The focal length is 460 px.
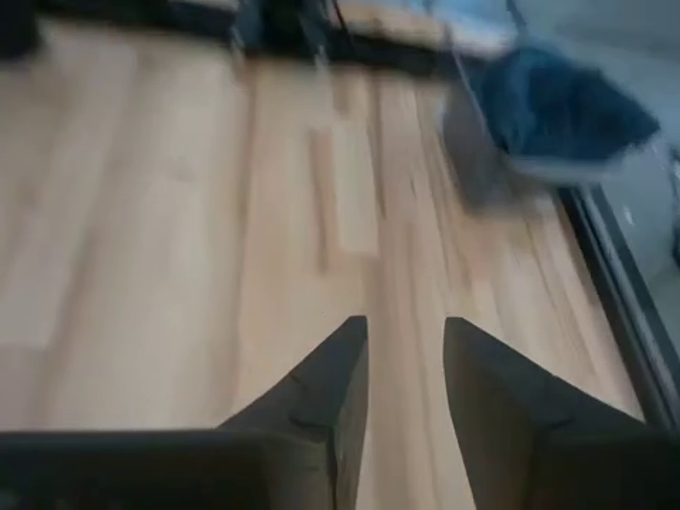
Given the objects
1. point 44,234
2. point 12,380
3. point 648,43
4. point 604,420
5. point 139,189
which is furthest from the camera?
point 648,43

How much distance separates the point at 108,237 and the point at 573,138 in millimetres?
471

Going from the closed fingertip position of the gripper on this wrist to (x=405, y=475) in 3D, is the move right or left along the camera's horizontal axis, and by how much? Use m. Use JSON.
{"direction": "right", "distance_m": 0.035}

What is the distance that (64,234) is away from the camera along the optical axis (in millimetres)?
416

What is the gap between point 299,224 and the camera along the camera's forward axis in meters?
0.473

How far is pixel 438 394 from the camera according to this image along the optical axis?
1.317 feet

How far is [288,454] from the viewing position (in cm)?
3.5

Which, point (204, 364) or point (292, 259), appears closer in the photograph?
point (204, 364)

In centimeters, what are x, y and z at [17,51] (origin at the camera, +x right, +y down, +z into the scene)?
(-34.3, -21.7, 51.0)

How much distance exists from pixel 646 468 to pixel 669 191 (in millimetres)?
2550

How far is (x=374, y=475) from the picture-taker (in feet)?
1.166

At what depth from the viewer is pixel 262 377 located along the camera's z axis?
1.250 ft

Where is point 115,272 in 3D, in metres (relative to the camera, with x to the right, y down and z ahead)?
(-0.193, 0.015, 0.407)

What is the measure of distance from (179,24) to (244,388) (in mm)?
471

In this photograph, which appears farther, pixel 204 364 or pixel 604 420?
pixel 204 364

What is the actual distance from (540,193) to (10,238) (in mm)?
557

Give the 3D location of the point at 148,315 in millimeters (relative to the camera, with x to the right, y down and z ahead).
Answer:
(-159, 50, 391)

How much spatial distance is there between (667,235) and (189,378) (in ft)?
7.115

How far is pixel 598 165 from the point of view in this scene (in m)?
0.471

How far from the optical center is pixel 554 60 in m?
0.478

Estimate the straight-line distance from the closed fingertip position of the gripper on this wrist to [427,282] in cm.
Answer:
36.4

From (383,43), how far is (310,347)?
46.2cm

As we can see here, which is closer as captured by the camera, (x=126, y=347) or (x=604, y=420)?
(x=604, y=420)

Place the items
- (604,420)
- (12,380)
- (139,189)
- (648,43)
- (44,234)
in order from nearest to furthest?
(604,420) < (12,380) < (44,234) < (139,189) < (648,43)

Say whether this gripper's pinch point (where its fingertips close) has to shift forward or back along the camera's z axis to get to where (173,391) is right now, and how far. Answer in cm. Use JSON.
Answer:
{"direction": "forward", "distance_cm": 25.4}

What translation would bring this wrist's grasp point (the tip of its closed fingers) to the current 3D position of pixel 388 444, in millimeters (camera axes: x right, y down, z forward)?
(23, 135, 262)

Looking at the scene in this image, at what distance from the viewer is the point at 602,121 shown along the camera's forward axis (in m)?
0.466
